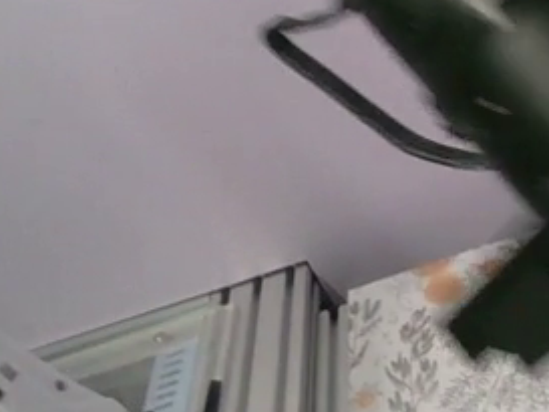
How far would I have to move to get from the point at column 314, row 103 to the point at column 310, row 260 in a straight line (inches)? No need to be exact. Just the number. 6
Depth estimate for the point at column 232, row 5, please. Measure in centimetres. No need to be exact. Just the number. 60
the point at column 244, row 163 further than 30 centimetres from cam yes
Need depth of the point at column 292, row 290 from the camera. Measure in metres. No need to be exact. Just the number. 0.70
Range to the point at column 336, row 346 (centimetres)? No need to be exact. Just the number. 63
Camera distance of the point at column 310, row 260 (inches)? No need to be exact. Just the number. 28
